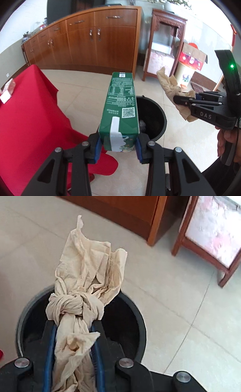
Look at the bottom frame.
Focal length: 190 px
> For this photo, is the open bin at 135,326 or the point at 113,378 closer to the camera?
The point at 113,378.
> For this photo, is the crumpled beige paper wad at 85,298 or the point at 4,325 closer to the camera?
The crumpled beige paper wad at 85,298.
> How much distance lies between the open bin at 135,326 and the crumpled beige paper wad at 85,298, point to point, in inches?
10.9 in.
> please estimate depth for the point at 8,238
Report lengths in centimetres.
77.4 cm.
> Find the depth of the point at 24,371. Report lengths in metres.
0.067 m.
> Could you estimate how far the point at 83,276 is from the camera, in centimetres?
13.4 cm.
